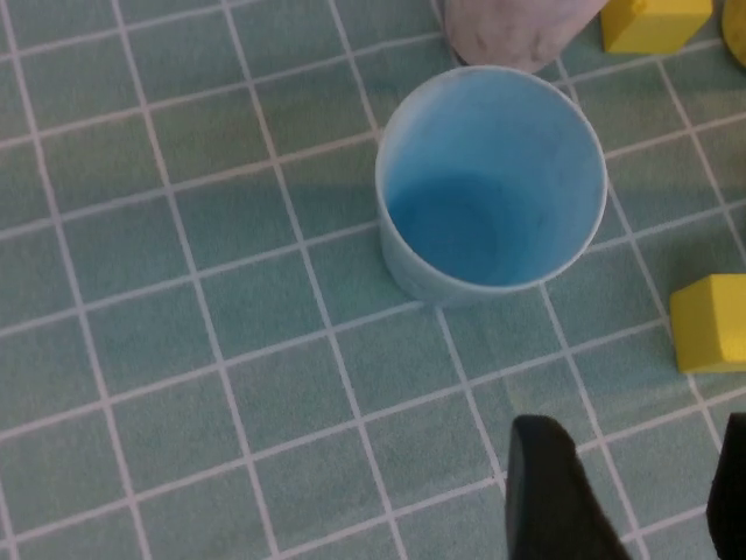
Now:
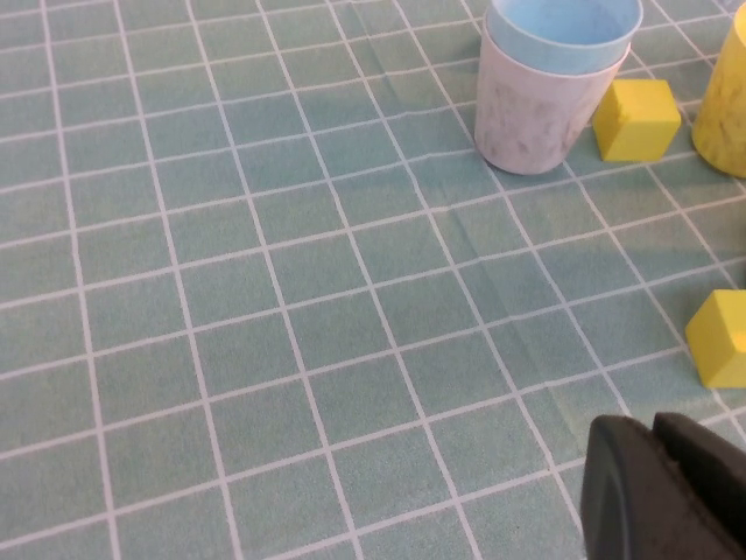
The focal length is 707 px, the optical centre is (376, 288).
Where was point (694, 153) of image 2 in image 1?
[720, 42]
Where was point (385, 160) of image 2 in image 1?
[325, 53]
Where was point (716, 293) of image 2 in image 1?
[712, 278]
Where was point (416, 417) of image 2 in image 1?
[351, 416]
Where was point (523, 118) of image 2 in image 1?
[504, 24]
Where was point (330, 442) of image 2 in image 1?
[252, 450]
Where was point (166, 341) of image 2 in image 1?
[52, 324]
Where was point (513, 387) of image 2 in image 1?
[463, 377]
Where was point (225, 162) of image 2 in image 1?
[112, 56]
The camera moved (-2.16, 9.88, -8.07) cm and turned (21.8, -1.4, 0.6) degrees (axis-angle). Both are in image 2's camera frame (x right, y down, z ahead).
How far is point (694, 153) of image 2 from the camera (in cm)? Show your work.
In image 1: (720, 42)
Lens distortion: small
Without the rotation = (720, 42) rotated by (-21.8, 1.4, -0.6) degrees = (721, 316)
Shift in y = 316 - 153 = 163 px
Pixels from centre = 316 - 288 = 28 px
Depth = (focal length * move down - pixels from centre * move ahead) / shift = (707 * 9.88 - 28 * (-8.07)) / 163 = (6985.16 - (-225.96)) / 163 = 7211.12 / 163 = 44.2 cm
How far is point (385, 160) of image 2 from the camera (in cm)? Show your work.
In image 1: (325, 53)
Lens distortion: small
Without the rotation = (325, 53) rotated by (-21.8, 1.4, -0.6) degrees = (344, 331)
Shift in y = 331 - 160 = 171 px
Pixels from centre = 331 - 288 = 43 px
Depth = (focal length * move down - pixels from centre * move ahead) / shift = (707 * 9.88 - 43 * (-8.07)) / 171 = (6985.16 - (-347.01)) / 171 = 7332.17 / 171 = 42.9 cm
